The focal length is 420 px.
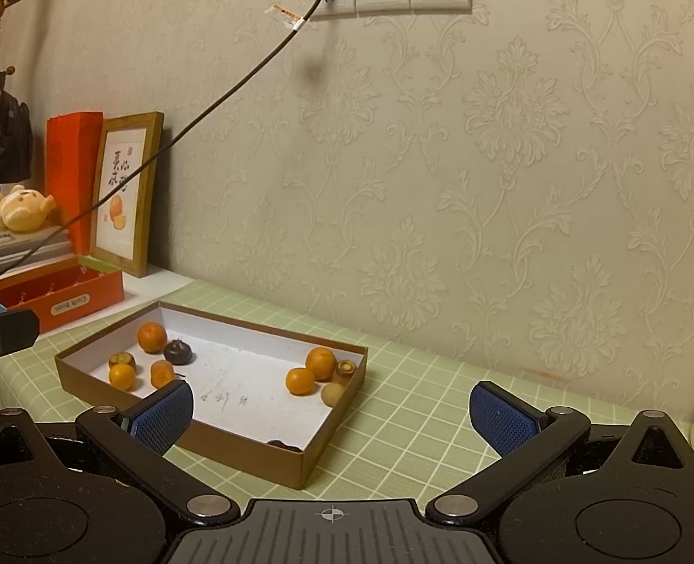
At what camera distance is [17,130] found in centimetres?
103.5

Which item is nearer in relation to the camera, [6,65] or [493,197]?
[493,197]

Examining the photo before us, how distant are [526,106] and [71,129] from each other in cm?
101.6

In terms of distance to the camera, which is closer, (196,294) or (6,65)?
(196,294)

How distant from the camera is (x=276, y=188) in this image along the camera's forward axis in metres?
0.710

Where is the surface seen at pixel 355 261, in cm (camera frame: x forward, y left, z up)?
(66.8, -1.4, 3.2)

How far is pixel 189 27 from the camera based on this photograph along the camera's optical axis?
72.0 centimetres

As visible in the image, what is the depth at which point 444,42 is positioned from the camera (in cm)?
50.9

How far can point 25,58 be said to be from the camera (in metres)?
1.196

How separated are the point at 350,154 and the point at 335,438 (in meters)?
0.414

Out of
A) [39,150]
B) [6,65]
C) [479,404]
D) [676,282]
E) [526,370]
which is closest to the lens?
[479,404]

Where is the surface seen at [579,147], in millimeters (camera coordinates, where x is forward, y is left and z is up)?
(462, -298, 171)

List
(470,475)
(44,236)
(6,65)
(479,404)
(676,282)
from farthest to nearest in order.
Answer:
(6,65) → (44,236) → (676,282) → (470,475) → (479,404)

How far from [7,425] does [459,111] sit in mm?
580

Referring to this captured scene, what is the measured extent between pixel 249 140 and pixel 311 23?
0.238m

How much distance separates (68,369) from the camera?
1.333 feet

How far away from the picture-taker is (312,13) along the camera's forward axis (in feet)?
1.919

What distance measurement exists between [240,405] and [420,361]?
0.859ft

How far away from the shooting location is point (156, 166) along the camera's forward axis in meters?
0.858

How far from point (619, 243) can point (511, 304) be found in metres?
0.177

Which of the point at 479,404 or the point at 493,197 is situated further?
the point at 493,197

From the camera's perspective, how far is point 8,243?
788 mm

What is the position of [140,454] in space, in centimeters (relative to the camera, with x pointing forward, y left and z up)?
(6.9, 3.9, -3.3)
